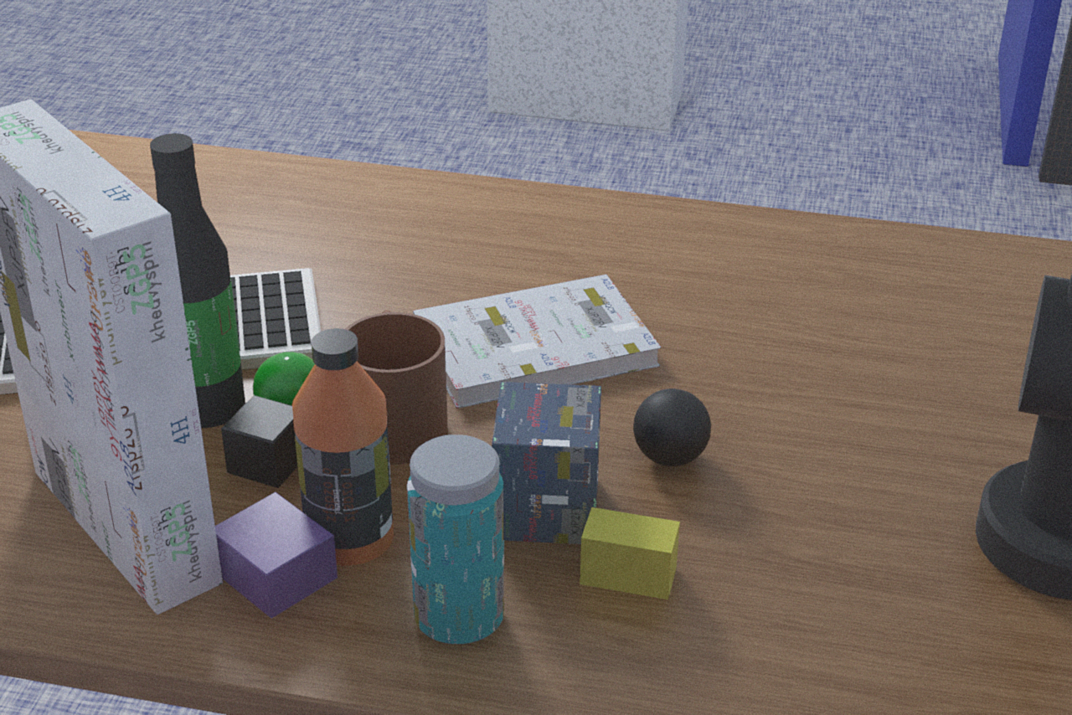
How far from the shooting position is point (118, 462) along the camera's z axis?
1.02 m

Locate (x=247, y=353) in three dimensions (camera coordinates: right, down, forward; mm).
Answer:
(-234, -3, 1302)

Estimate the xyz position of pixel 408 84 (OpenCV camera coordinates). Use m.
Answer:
(-0.305, -0.652, 3.826)

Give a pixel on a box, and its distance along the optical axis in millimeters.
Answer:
(275, 554), 1064 millimeters

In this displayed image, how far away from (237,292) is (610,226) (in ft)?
1.17

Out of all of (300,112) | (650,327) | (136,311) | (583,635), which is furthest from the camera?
(300,112)

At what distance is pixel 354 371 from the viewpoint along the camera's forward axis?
1051 mm

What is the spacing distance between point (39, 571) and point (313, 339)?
0.858ft

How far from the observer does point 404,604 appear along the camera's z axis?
3.554 ft

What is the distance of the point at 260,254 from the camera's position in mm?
1456

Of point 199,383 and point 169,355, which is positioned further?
point 199,383

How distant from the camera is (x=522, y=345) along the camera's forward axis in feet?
4.28

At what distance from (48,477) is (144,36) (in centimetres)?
307.7

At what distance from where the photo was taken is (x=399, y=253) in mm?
1460

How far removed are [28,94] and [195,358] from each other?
2.80 meters

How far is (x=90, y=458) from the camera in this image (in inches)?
41.99

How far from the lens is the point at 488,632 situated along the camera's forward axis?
1050 millimetres

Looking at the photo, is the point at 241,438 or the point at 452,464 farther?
the point at 241,438

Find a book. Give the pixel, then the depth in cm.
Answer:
[540, 338], 131.4 cm
